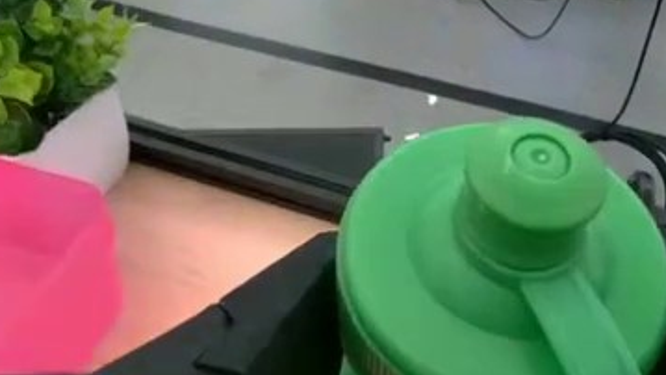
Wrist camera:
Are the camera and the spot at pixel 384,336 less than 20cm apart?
Yes
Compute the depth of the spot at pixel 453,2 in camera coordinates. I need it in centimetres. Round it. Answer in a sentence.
Measured from the camera, the spot at pixel 453,2 is 203cm away.
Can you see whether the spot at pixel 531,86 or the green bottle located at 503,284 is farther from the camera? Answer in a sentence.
Checking the spot at pixel 531,86 against the green bottle located at 503,284, the farther from the camera turns out to be the spot at pixel 531,86.
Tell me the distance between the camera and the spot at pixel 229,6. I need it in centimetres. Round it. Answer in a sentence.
From where the picture was taken, the spot at pixel 229,6 is about 207cm away.
